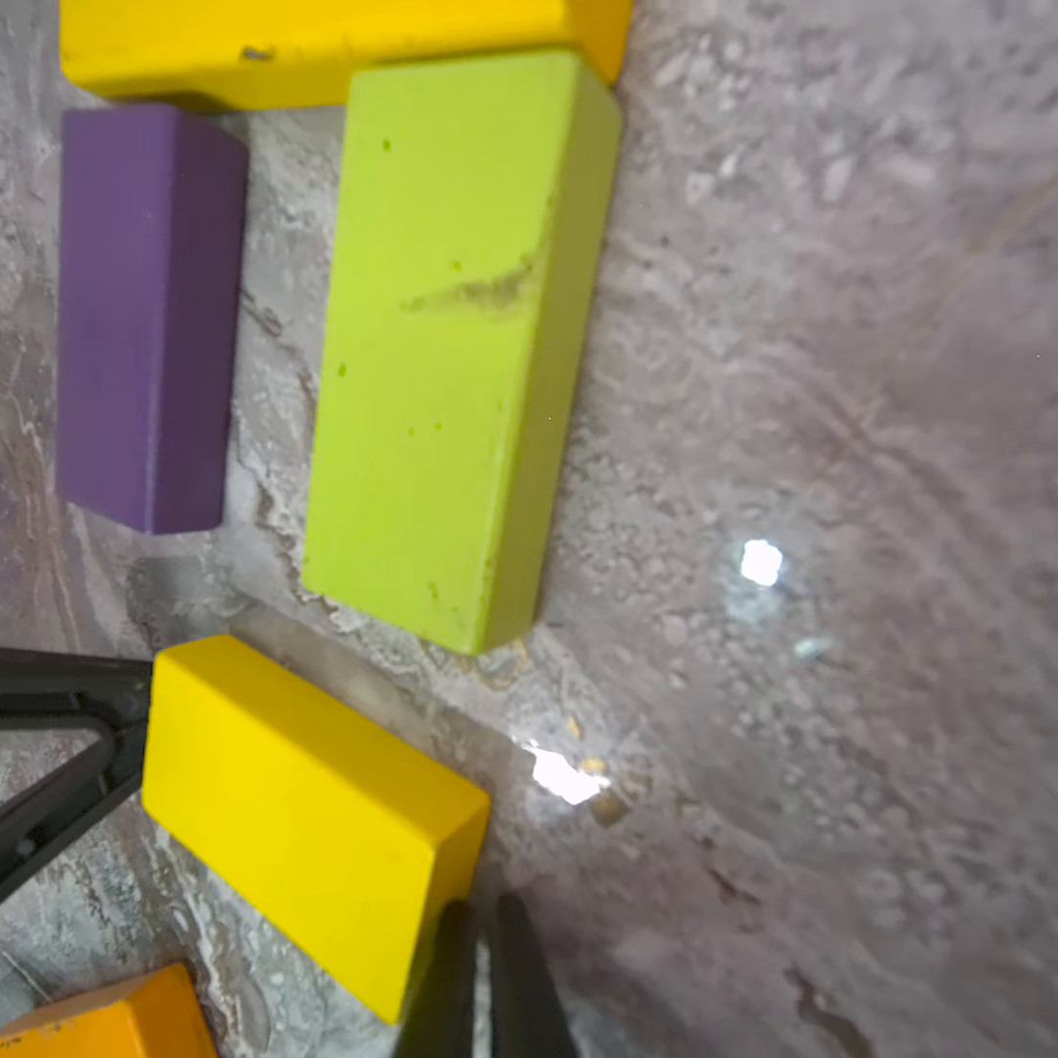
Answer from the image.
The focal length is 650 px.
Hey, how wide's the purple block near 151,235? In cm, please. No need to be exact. 3 centimetres
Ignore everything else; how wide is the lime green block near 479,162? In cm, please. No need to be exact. 3 centimetres
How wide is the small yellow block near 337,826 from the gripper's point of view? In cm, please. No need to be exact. 3 centimetres
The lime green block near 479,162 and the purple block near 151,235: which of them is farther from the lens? the purple block
